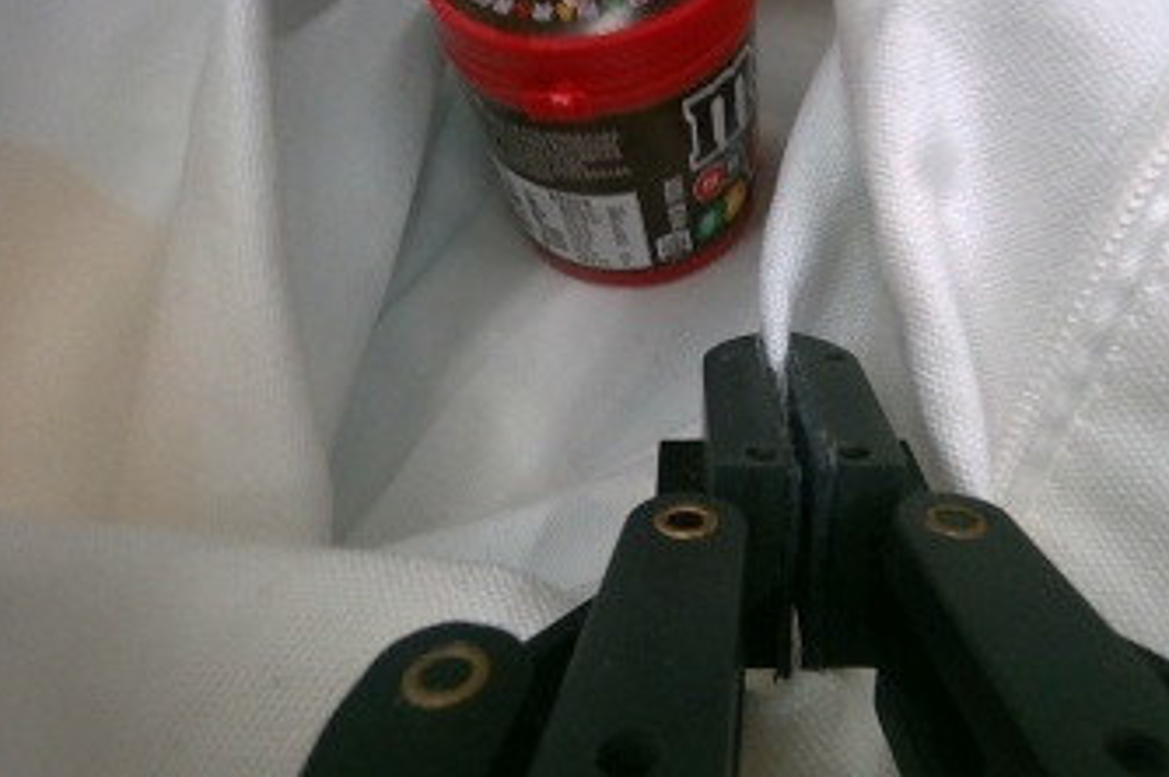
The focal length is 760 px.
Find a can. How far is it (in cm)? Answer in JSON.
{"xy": [596, 26], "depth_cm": 12.9}
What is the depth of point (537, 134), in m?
0.15
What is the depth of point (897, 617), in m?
0.07
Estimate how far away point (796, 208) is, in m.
0.10
